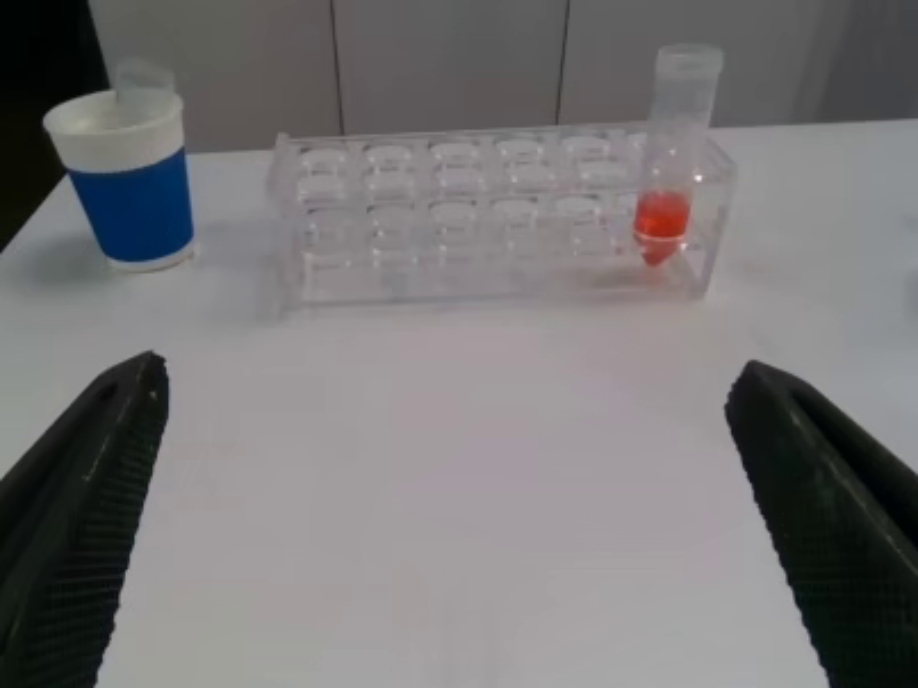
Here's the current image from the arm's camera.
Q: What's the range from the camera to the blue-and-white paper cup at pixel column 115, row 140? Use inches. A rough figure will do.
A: ~16 in
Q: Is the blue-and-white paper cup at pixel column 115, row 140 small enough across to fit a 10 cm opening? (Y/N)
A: Y
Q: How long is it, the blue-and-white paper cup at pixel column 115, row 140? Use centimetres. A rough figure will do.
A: ~11 cm
